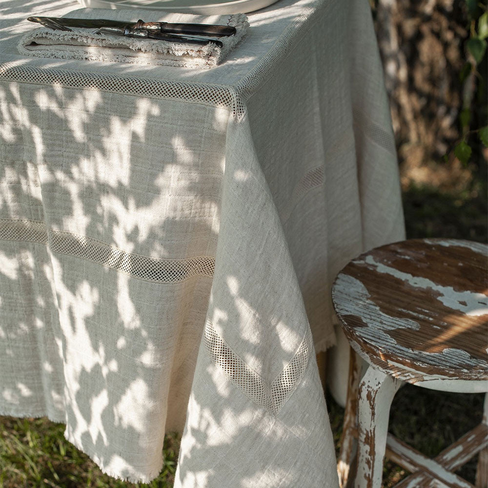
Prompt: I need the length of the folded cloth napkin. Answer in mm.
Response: 227 mm.

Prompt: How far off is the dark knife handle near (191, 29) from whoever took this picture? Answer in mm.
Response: 1019 mm.

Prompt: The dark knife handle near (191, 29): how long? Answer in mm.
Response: 96 mm.

